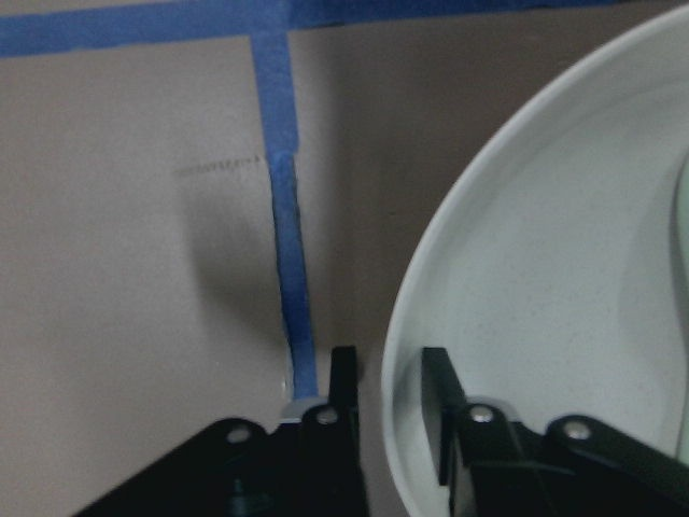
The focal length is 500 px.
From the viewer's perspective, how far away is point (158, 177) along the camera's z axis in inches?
5.85

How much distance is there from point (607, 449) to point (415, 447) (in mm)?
78

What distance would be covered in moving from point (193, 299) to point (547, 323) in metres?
0.117

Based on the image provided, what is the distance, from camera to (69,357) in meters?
0.163

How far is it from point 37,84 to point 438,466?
14.7 cm

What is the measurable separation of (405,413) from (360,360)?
0.023m

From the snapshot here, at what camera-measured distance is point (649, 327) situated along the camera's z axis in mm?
173

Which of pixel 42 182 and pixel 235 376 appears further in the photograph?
pixel 235 376

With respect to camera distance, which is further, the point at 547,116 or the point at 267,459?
the point at 547,116

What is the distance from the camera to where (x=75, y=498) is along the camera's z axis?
180 mm

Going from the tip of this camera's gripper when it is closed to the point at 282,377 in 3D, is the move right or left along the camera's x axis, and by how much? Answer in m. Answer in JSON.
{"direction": "left", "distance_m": 0.036}

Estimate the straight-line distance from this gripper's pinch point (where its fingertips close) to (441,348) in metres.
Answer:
0.020

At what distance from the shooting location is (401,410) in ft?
0.516

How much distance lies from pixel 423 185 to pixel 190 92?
0.073m

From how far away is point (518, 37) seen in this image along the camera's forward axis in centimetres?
14.4

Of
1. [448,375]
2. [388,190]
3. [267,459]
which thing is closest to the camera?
[267,459]

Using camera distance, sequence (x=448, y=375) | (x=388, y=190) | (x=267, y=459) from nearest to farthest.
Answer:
1. (x=267, y=459)
2. (x=448, y=375)
3. (x=388, y=190)

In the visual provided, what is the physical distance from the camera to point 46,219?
149mm

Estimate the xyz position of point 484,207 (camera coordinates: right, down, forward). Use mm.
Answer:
(40, -15, 152)

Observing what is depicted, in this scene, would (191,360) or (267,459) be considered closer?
(267,459)

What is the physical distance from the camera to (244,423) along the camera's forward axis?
0.355ft

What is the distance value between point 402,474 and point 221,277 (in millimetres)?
85

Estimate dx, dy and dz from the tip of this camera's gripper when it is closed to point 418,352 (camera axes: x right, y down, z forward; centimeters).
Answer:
(0.9, -0.8, 0.1)

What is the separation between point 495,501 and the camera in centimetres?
7.8

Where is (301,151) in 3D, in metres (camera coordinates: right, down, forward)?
(-0.015, -0.031, 0.150)

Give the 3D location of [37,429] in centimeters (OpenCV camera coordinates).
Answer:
(-10.8, 5.9, 17.1)

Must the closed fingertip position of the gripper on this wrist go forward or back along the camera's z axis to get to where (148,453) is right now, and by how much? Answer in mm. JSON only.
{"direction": "forward", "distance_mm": 19}
